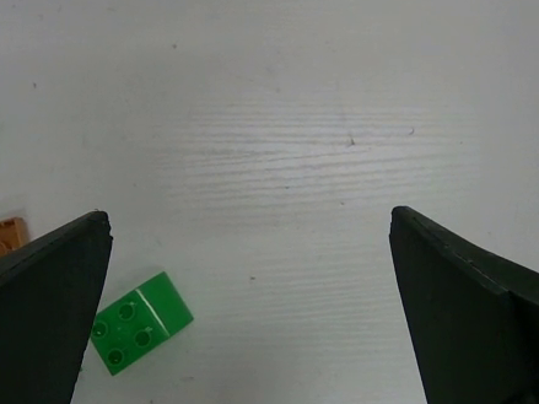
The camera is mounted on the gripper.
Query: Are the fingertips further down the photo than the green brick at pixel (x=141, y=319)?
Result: no
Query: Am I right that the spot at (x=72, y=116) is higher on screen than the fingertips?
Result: yes
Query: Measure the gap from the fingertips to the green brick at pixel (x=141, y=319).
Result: 13.2 cm
